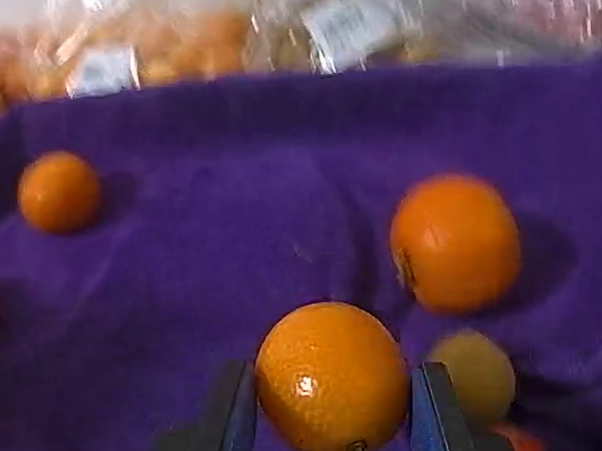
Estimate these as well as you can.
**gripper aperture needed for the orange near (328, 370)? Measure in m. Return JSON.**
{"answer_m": 0.032}

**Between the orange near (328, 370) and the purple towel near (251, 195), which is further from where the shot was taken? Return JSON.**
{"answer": "purple towel"}

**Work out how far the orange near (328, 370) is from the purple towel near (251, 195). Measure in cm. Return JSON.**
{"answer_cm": 16.2}

